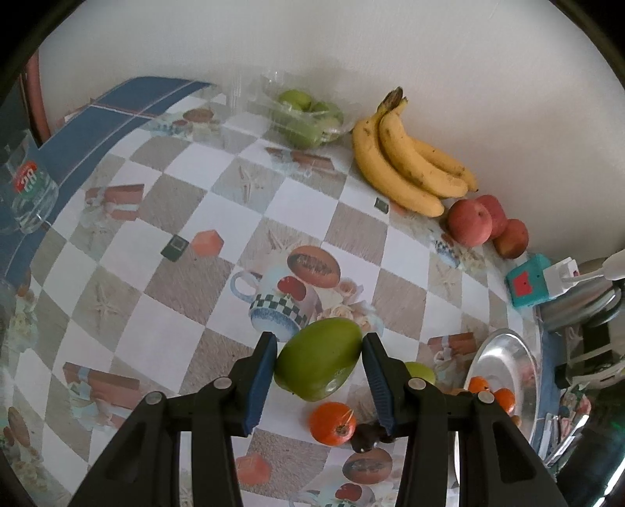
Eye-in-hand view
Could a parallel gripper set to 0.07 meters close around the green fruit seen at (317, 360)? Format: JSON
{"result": true}

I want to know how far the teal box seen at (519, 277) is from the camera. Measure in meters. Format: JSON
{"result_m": 0.305}

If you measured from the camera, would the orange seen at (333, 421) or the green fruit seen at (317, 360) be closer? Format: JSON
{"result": "green fruit"}

